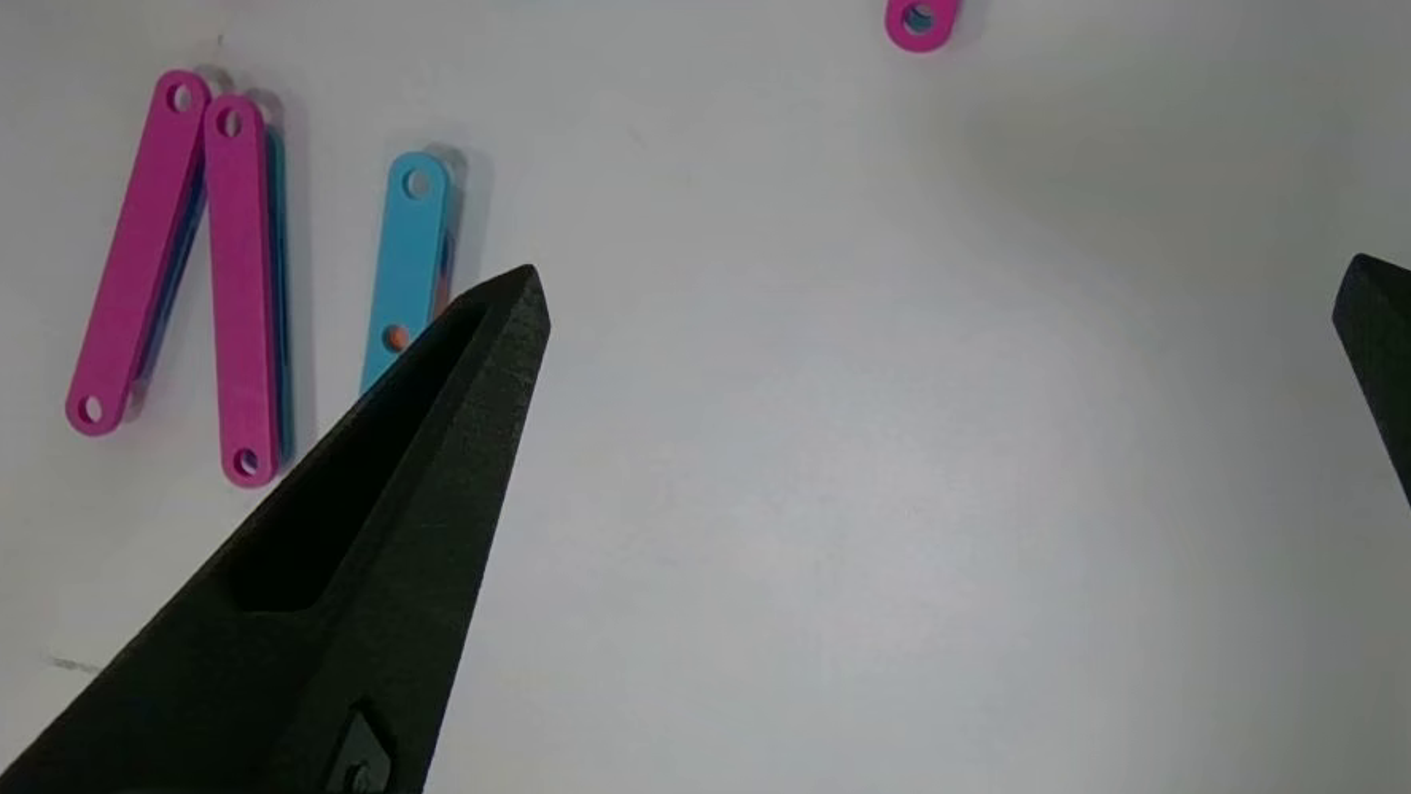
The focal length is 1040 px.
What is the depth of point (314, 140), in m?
0.341
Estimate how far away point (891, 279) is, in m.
0.311
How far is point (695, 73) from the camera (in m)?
0.318
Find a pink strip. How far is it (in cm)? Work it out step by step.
Position in the image: (164, 163)
Edge pixels: (90, 435), (193, 74)
Apparent span = √((193 - 90)² + (435 - 74)²) = 375 px
Real span ≈ 12.9 cm
Distance from the camera = focal length × real span / apparent span = 1040 × 12.9 / 375 = 35.8 cm
